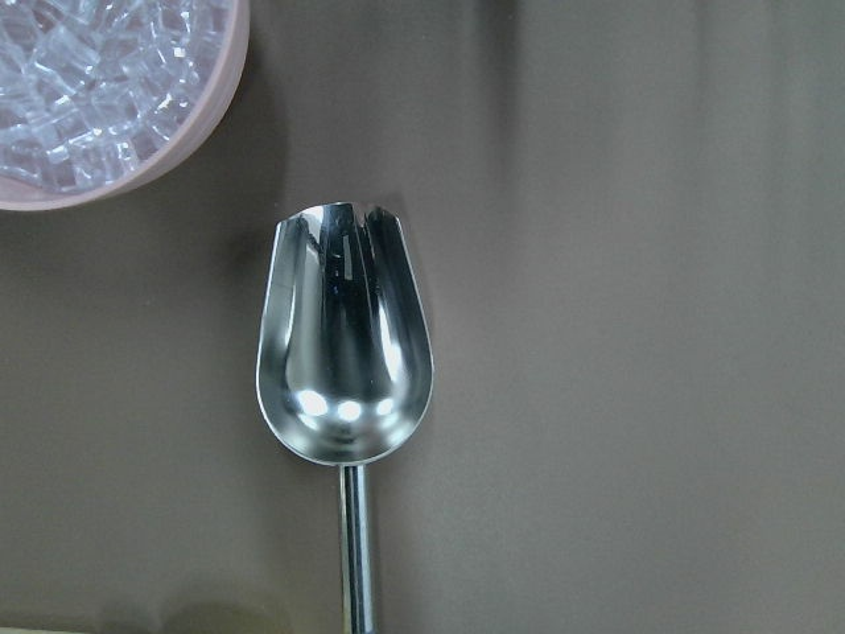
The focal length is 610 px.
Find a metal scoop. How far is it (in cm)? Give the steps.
Location: (345, 370)
Edges: (262, 410), (417, 424)
Size in the image = √((417 - 262)² + (424 - 410)²) = 156 px
Real size ≈ 8.4 cm
Depth = focal length · real size / size in the image = 610 · 8.4 / 156 = 32.8 cm
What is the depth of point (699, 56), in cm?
34.8
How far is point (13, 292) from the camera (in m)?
0.37
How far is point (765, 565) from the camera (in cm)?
37.7
